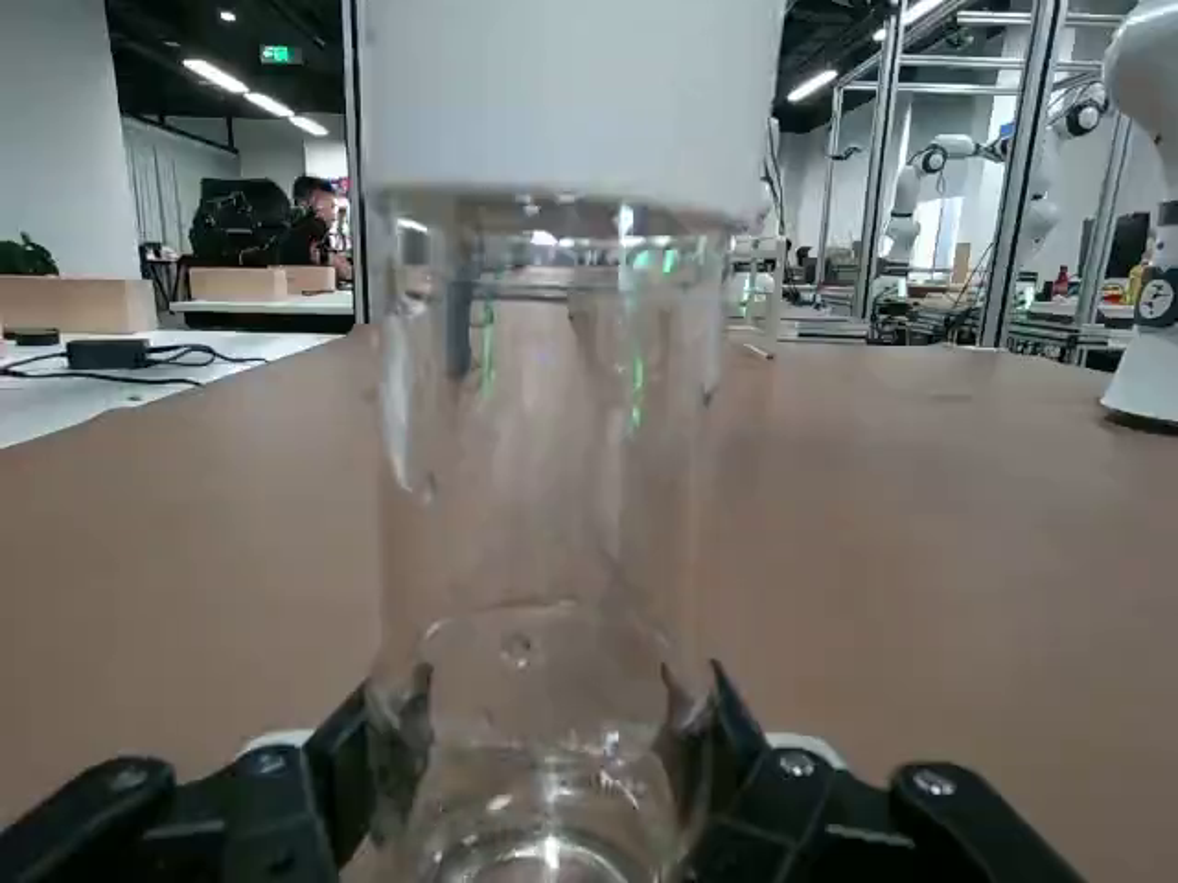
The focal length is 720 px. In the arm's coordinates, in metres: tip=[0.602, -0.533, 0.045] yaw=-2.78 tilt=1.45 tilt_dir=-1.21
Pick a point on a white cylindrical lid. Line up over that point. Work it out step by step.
White cylindrical lid: pixel (628, 100)
Going straight down, the gripper lands at: (554, 867)
Gap right in the picture ≈ 0.011 m
Gap up in the picture ≈ -0.055 m (measured in the arm's xy plane; from this camera angle, the point appears above the landing spot)
Picture right, in the arm's axes = (cos(yaw), sin(yaw)) = (cos(-2.78), sin(-2.78)) = (-0.935, -0.354)
Picture up, in the arm's axes = (-sin(yaw), cos(yaw)) = (0.354, -0.935)
Move = gap right * picture right + gap up * picture up = 0.011 * (-0.935, -0.354) + (-0.055) * (0.354, -0.935) = (-0.030, 0.048) m
Goal = tip + move = (0.602, -0.533) + (-0.030, 0.048) = (0.572, -0.485) m
Length of the move = sqrt((-0.030)^2 + 0.048^2) = 0.057 m
Lined up before moving (within 0.02 m)? 0.057 >= 0.02, so no
